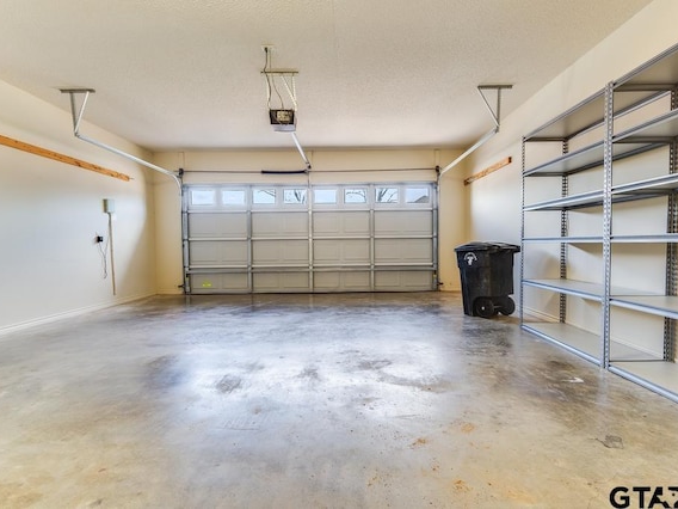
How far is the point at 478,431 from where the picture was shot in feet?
5.37

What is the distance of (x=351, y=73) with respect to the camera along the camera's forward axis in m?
3.51

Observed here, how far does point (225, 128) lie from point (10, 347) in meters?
3.83

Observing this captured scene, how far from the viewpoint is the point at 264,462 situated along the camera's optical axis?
145cm

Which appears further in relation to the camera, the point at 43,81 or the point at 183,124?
the point at 183,124

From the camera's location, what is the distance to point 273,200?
675cm

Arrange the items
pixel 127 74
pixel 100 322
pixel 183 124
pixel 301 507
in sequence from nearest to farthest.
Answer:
pixel 301 507, pixel 127 74, pixel 100 322, pixel 183 124

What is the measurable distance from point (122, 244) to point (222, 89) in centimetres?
354

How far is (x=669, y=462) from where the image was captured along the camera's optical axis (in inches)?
53.6

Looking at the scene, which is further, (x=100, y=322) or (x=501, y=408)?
(x=100, y=322)

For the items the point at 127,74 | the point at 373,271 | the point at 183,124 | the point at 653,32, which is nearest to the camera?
the point at 653,32

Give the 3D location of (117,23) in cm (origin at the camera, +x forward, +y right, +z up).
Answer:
(271, -183, 192)

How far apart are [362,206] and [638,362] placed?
4.98m

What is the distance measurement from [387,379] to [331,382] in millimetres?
408

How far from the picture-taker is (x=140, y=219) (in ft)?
20.5

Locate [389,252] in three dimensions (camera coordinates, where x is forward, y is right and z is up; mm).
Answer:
(6656, 1069, 35)

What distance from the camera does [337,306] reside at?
17.1ft

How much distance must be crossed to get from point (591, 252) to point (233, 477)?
12.0ft

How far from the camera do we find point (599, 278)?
3.07 m

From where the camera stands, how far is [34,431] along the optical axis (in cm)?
175

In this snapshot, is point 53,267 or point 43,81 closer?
point 43,81

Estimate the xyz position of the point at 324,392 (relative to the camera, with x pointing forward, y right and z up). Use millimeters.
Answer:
(2118, -95, -911)

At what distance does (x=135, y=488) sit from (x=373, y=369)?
1.61m
